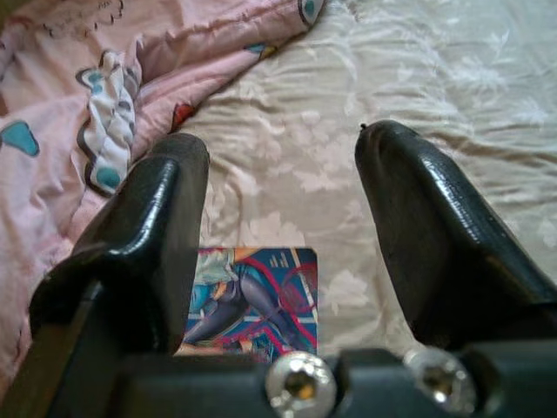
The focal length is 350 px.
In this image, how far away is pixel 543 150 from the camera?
0.462 meters

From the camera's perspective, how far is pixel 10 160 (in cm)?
39.2

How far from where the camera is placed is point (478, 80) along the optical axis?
55.5 cm

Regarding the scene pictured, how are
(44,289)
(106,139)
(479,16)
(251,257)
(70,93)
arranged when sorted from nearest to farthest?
(44,289) → (251,257) → (106,139) → (70,93) → (479,16)

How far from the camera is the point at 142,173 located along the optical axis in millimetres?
67

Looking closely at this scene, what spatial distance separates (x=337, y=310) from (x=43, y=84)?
0.571m

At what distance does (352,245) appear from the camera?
0.401 metres

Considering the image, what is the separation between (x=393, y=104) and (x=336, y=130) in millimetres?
108

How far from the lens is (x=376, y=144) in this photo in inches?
3.33

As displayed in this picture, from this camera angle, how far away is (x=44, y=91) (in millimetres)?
546

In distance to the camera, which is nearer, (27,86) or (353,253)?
(353,253)

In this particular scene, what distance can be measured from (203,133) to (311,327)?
12.72 inches

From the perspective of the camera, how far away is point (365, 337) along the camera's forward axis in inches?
13.47

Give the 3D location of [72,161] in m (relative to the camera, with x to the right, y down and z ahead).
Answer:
(-0.250, -0.055, 0.427)

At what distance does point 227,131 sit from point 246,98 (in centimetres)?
7.7

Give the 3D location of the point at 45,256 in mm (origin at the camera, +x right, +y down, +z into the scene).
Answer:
(-244, 53, 369)

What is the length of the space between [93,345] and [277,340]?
0.301 metres

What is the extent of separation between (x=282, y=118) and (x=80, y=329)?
0.499 m

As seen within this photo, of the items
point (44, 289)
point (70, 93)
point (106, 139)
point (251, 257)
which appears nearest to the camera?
point (44, 289)

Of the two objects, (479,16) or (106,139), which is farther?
(479,16)

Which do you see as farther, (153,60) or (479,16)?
(479,16)

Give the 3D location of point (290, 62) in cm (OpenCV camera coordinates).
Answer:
(2.6, -25.4, 61.0)

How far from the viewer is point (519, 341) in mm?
55
